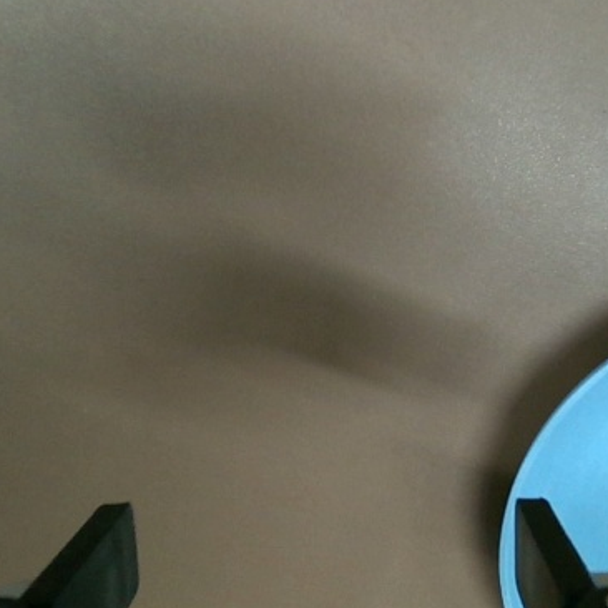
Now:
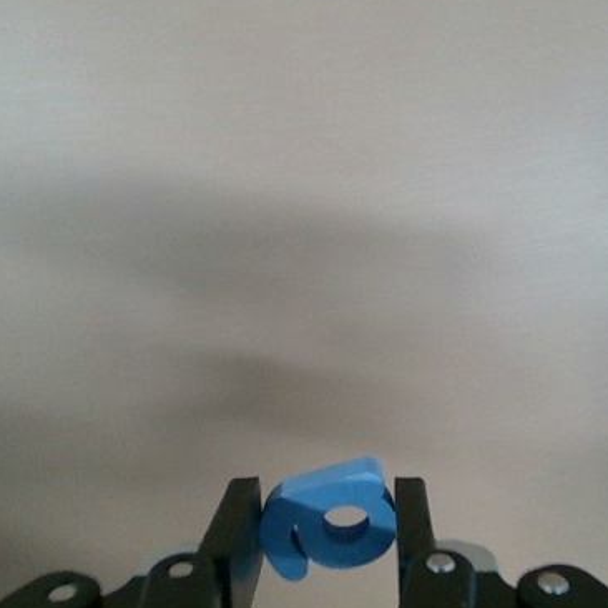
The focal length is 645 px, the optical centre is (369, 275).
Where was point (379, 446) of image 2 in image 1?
[191, 480]
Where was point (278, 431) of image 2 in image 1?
[85, 448]
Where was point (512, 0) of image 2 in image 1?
[406, 20]
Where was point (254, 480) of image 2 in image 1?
on the gripper
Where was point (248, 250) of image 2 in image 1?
[70, 252]
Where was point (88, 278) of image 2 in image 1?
out of view
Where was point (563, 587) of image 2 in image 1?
on the gripper
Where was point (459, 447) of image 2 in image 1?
[274, 495]
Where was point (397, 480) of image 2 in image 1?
on the gripper
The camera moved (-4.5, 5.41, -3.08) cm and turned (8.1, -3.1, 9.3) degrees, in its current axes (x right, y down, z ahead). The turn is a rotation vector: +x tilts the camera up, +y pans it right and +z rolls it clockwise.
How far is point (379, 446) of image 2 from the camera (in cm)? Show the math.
Same point in image 1: (191, 480)
Lens distortion: small
Without the rotation = (191, 480) rotated by (-8.1, 3.1, -9.3) degrees = (263, 607)
Disparity in y = 607 - 446 = 161 px
Pixels from centre = 607 - 275 = 332 px
Depth = (focal length * move down - pixels from centre * move ahead) / disparity = (645 * 5.41 - 332 * (-3.08)) / 161 = (3489.45 - (-1022.56)) / 161 = 4512.01 / 161 = 28.0 cm
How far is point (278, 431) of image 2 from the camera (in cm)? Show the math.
Same point in image 1: (85, 448)
Lens distortion: small
Without the rotation = (85, 448) rotated by (-8.1, 3.1, -9.3) degrees = (151, 588)
Disparity in y = 588 - 431 = 157 px
Pixels from centre = 588 - 275 = 313 px
Depth = (focal length * move down - pixels from centre * move ahead) / disparity = (645 * 5.41 - 313 * (-3.08)) / 157 = (3489.45 - (-964.04)) / 157 = 4453.49 / 157 = 28.4 cm
